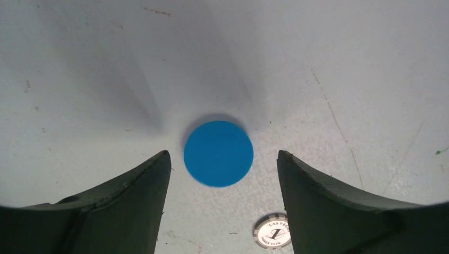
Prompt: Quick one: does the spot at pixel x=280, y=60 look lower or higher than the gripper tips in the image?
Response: The spot at pixel x=280, y=60 is higher in the image.

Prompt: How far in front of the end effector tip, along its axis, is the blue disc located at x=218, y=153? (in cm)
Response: Roughly 0.8 centimeters.

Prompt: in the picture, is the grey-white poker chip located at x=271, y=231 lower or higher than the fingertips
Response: The grey-white poker chip located at x=271, y=231 is lower in the picture.

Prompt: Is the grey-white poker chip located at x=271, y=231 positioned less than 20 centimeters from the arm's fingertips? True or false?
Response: True

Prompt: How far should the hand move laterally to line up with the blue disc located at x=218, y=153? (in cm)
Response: 0.3 centimeters to the left, roughly.

